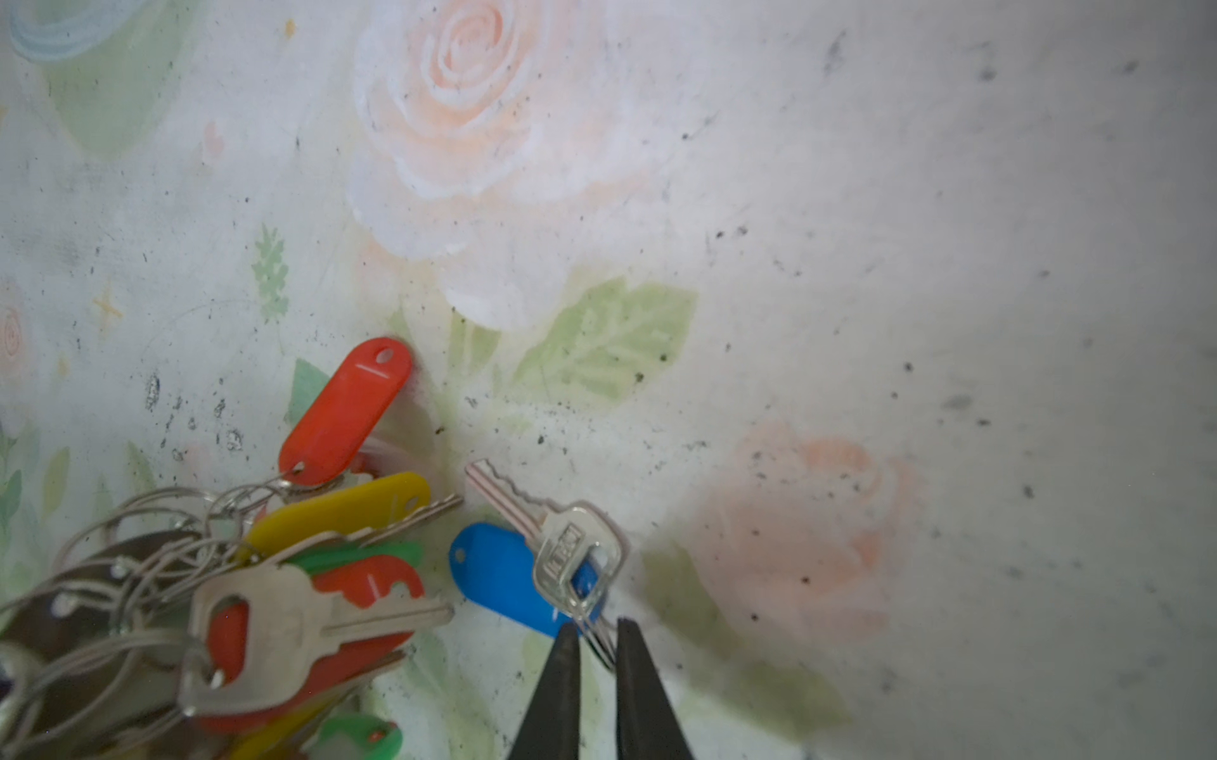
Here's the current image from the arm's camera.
[request] If you listed the objects in the order a Hebrew reader scans a line, which comes last, the silver key @ x=302, y=621 or the blue tag @ x=492, y=558?
[reply] the silver key
[request] If you reflected this image in a mirror held along its side edge, would the reflection show the blue tag @ x=492, y=558 to the left or right of the silver key @ x=302, y=621?
[reply] left
